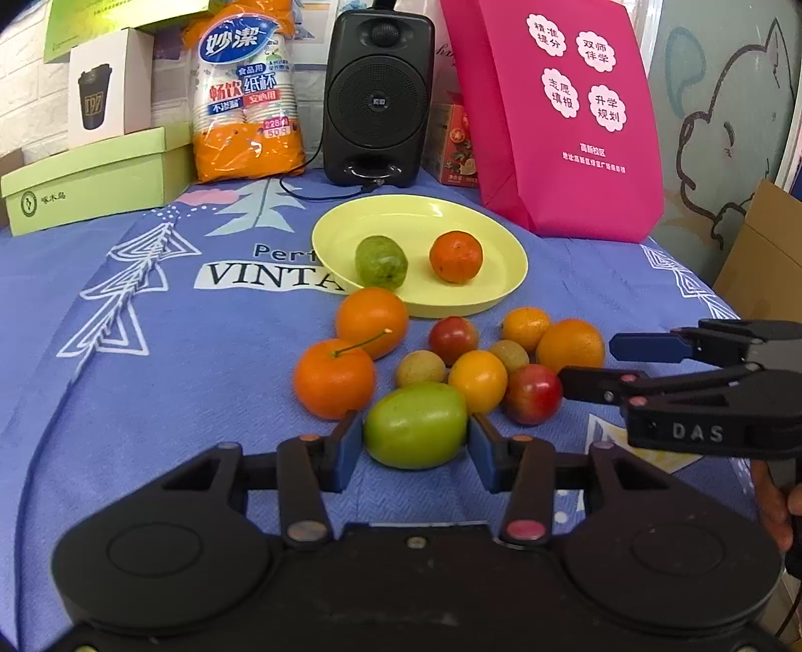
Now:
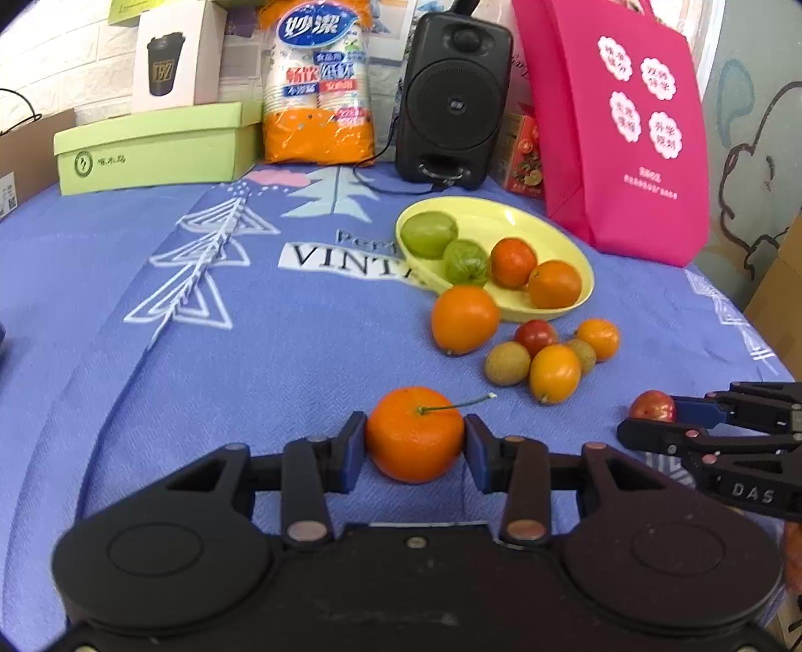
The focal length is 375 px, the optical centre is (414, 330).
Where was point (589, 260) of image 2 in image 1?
[525, 245]
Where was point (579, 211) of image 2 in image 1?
[515, 196]
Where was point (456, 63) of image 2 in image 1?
[375, 59]
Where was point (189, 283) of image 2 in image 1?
[112, 314]
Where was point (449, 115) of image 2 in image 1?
[372, 112]
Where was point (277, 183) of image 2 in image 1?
[206, 203]
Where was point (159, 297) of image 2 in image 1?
[86, 331]
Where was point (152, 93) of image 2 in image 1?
[85, 127]
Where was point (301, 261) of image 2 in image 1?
[216, 280]
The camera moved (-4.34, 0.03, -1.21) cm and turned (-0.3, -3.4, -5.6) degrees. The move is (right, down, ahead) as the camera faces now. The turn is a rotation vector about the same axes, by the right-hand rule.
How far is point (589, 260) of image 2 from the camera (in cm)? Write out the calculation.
Match in image 1: (525, 245)
Lens distortion: too large to triangulate
Estimated depth ≈ 36.7 cm
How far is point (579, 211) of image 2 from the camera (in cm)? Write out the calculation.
Match in image 1: (515, 196)
Lens distortion: too large to triangulate
Estimated depth ≈ 36.6 cm
